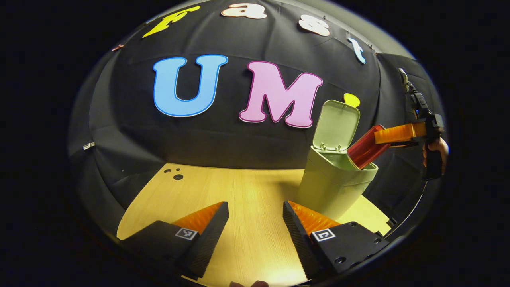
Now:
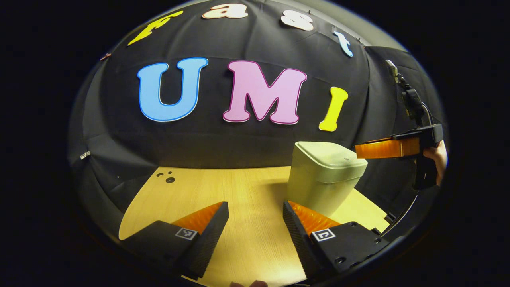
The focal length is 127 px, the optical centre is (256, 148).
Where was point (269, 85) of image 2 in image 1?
[287, 88]
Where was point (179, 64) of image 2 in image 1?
[198, 60]
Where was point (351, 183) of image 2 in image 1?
[359, 189]
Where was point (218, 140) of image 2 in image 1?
[232, 140]
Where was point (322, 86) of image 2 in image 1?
[337, 92]
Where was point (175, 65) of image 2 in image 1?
[194, 61]
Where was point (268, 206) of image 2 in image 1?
[278, 208]
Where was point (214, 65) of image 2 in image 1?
[234, 64]
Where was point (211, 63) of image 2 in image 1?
[230, 61]
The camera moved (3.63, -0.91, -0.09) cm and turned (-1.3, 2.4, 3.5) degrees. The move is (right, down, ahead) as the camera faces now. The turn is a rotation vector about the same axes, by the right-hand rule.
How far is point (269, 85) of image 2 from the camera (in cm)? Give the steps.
In image 1: (287, 88)
Lens distortion: too large to triangulate
Estimated depth ≈ 48.0 cm
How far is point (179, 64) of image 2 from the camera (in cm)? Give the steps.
In image 1: (198, 60)
Lens distortion: too large to triangulate
Estimated depth ≈ 33.4 cm
